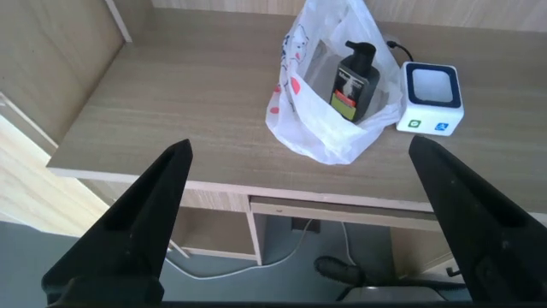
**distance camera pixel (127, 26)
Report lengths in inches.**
23.0 inches

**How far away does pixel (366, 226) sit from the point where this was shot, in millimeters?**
1096 millimeters

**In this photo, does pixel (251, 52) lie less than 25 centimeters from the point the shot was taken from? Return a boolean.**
false

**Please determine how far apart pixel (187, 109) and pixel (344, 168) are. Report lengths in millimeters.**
285 millimeters

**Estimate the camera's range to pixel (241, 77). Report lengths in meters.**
0.550 meters

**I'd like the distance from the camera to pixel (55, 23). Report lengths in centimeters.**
45.2 centimeters

